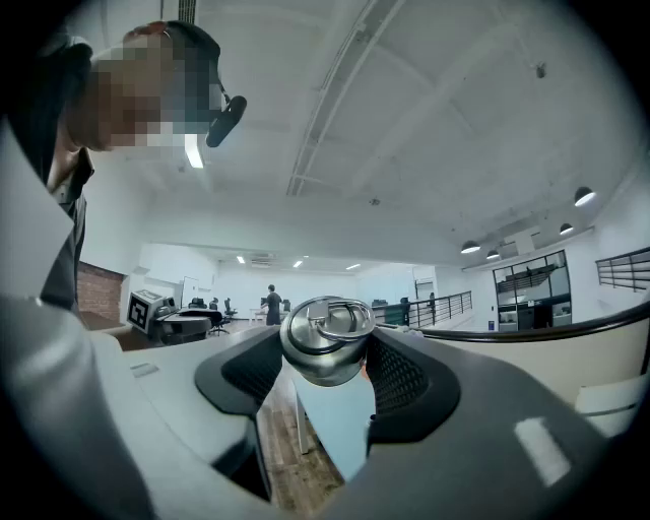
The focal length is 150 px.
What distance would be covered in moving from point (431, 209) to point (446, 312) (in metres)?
3.529

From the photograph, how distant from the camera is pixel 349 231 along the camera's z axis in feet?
10.885

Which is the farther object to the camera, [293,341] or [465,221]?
[465,221]

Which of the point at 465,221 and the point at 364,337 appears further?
the point at 465,221

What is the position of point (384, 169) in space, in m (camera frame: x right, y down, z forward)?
(1.063, -1.559, 2.491)

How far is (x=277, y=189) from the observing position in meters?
2.896

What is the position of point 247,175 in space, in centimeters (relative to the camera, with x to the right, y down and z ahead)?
(-144.6, -145.2, 244.5)

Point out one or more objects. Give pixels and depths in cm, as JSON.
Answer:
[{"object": "lid", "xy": [328, 341], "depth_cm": 7.4}]

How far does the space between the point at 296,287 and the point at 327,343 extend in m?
5.470

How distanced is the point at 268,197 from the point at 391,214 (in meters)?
2.985

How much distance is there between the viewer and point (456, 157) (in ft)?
6.475

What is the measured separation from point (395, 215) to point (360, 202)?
1.074 metres

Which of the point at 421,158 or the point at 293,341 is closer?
the point at 293,341

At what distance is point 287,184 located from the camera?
2724mm

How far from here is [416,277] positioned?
189.64 inches

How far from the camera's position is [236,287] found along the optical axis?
16.117 ft

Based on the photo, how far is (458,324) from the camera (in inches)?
156.58

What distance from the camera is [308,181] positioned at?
279.9cm
